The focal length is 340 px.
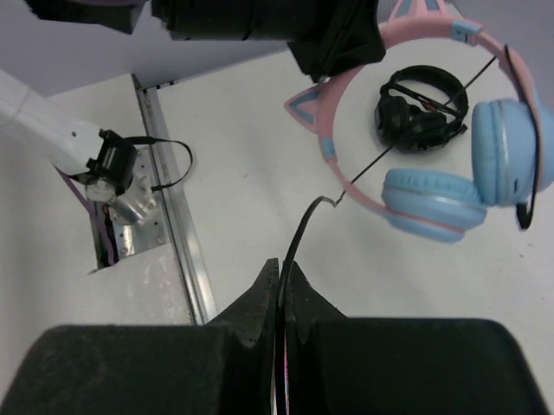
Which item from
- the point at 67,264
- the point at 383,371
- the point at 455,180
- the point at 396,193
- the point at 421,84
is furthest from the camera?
the point at 421,84

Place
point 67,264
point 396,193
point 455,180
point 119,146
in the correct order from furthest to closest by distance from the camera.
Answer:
point 67,264 → point 119,146 → point 396,193 → point 455,180

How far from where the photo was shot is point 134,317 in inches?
20.66

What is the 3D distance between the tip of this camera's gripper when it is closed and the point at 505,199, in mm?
224

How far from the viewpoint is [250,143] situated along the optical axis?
25.51 inches

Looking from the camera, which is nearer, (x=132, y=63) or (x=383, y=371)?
(x=383, y=371)

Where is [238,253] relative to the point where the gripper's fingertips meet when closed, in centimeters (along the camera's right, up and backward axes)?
(-6.9, -4.9, -41.7)

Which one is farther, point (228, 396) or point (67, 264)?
point (67, 264)

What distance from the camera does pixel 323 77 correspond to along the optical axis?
0.932 feet

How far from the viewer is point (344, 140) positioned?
0.64 m

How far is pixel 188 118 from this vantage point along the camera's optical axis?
67.5 centimetres

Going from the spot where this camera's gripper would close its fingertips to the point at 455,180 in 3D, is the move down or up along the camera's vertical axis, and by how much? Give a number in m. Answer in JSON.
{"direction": "up", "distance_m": 0.049}

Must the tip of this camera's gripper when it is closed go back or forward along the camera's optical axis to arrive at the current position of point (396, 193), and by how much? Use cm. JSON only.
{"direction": "forward", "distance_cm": 16.7}

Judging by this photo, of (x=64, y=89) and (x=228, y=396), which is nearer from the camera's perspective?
(x=228, y=396)

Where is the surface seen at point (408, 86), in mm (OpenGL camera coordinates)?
(255, 250, -682)

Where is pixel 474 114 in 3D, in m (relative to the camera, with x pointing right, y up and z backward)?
(0.165, 0.081, -0.288)

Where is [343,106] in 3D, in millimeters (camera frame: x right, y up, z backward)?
(122, 205, -673)

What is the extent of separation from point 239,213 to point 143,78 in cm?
39.4

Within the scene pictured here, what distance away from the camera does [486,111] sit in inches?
10.98

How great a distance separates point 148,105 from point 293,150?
31.7 cm

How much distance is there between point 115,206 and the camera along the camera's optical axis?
0.55 metres

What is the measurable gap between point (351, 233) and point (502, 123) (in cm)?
32.9

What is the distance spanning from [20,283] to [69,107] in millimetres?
353

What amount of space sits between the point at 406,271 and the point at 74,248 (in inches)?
21.75

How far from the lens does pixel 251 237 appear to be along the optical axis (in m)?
0.58

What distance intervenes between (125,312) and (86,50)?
48.9 cm

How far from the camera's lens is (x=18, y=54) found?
1.969ft
